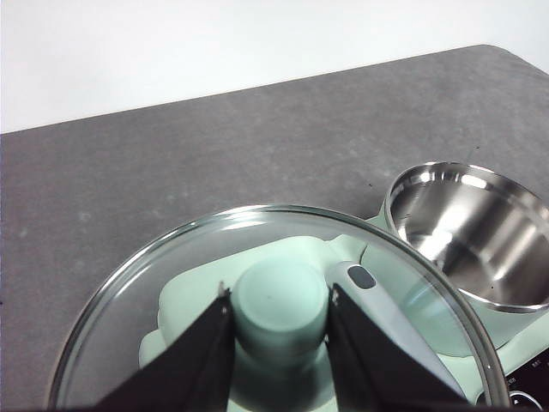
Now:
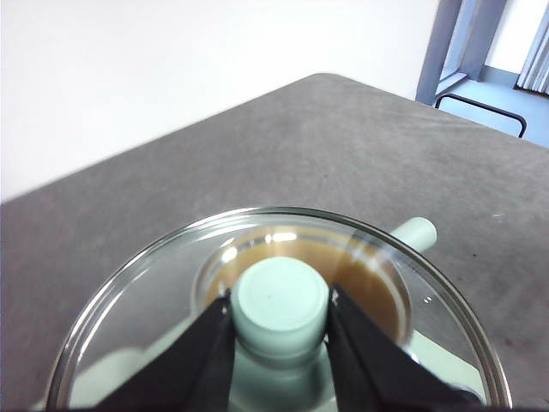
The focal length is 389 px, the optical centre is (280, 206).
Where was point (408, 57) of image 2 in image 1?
out of view
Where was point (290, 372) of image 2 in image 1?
moved
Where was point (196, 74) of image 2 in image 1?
[374, 20]
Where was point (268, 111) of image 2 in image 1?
[429, 71]
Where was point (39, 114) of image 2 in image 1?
[244, 29]
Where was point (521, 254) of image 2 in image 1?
out of view
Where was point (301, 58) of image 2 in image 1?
[475, 25]
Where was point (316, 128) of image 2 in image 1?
[475, 99]
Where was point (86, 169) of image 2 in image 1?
[260, 87]
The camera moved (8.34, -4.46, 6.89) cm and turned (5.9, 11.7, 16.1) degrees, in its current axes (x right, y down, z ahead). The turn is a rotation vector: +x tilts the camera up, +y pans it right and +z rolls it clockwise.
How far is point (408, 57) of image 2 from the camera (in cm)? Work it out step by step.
Same point in image 1: out of view, so can't triangulate
Depth: about 132.0 cm
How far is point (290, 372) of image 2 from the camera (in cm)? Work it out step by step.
Same point in image 1: it moved, so can't triangulate
Depth: about 11.2 cm
